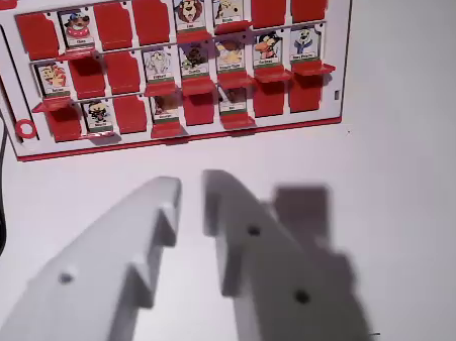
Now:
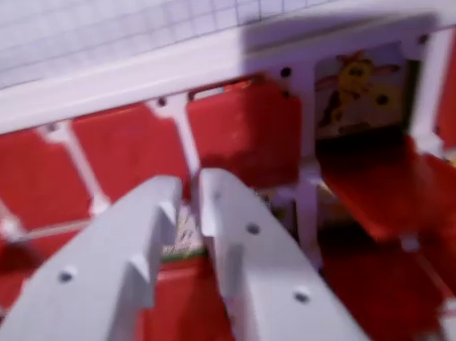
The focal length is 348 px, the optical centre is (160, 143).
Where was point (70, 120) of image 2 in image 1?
out of view
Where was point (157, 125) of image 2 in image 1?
[160, 5]
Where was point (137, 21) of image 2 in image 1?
out of view
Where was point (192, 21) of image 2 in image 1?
out of view
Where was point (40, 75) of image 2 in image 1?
out of view
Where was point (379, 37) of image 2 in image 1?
out of view
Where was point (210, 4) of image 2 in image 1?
out of view
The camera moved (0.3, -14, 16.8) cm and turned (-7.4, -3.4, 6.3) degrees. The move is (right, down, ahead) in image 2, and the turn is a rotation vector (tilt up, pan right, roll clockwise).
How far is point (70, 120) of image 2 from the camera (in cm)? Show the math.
Match in image 1: out of view, so can't triangulate
Estimated depth: about 9.1 cm
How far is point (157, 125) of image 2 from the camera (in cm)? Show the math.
Match in image 1: (160, 5)
Lens distortion: small
With the camera's turn undone = (160, 5) rotated by (7.4, 3.4, -6.3) degrees = (163, -50)
Parallax in y = -50 - 125 = -175 px
Pixels from centre = -50 - 143 = -193 px
Depth = (focal length * move down - pixels from centre * move ahead) / parallax = (348 * (-14) - (-193) * 16.8) / (-175) = (-4872 - (-3242.4)) / (-175) = -1629.6 / (-175) = 9.3 cm
